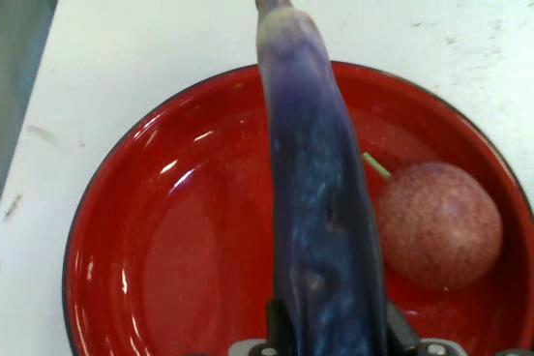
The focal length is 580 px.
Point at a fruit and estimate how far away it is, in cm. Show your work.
Pixel: (437, 225)
Endpoints: (430, 162), (451, 289)
Size in the image = √((451 - 430)² + (289 - 162)²) = 129 px
Physical size ≈ 6.3 cm
Distance from the camera = focal length · physical size / size in the image = 580 · 6.3 / 129 = 28.3 cm
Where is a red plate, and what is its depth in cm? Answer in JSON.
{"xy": [167, 272], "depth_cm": 34.4}
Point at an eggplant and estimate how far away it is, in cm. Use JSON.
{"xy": [321, 243], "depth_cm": 16.6}
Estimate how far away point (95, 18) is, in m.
0.429
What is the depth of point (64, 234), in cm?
36.6
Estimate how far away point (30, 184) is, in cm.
38.3
